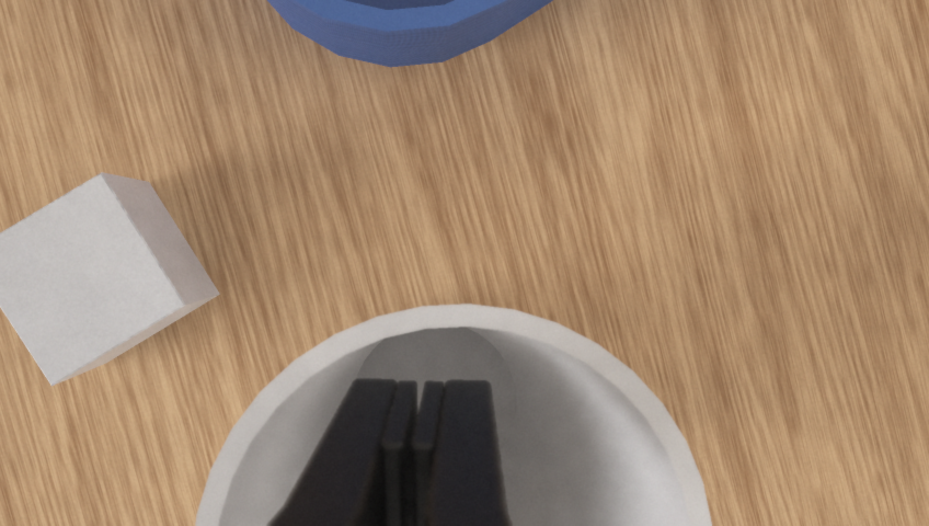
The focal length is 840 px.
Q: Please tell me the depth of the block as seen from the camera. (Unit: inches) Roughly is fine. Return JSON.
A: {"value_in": 7}
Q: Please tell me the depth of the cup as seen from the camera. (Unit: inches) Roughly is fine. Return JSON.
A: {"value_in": 8}
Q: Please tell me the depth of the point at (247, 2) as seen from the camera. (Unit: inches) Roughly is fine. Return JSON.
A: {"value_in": 9}
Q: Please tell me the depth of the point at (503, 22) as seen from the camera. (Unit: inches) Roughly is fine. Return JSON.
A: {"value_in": 8}
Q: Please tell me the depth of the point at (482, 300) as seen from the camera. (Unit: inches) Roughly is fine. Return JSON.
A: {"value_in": 9}
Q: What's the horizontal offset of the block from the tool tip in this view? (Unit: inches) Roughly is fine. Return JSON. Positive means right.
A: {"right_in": -3}
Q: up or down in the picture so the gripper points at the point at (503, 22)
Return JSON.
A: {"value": "up"}
